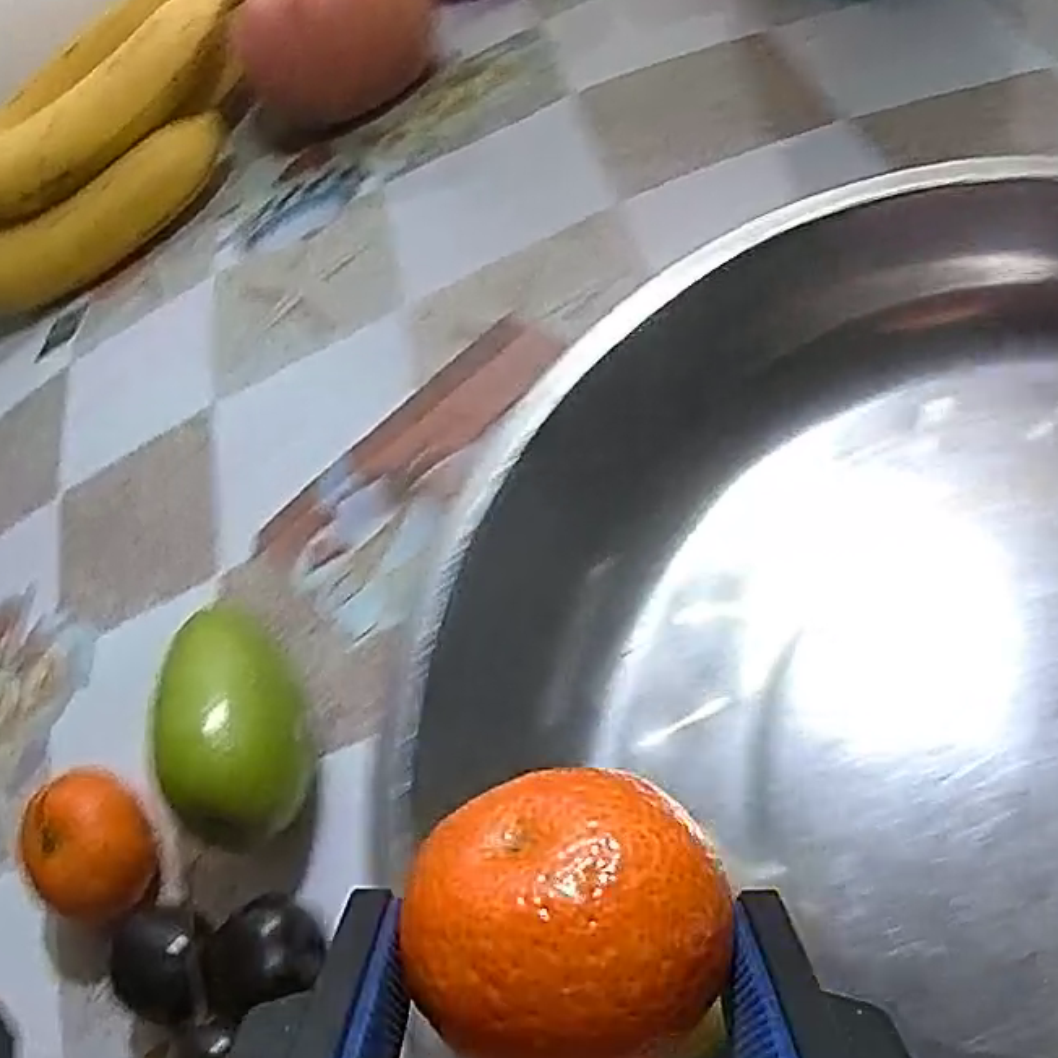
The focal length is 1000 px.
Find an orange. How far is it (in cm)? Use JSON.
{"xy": [570, 928], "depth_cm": 10.2}
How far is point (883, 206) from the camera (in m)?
0.180
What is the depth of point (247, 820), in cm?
19.5
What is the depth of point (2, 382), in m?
0.347
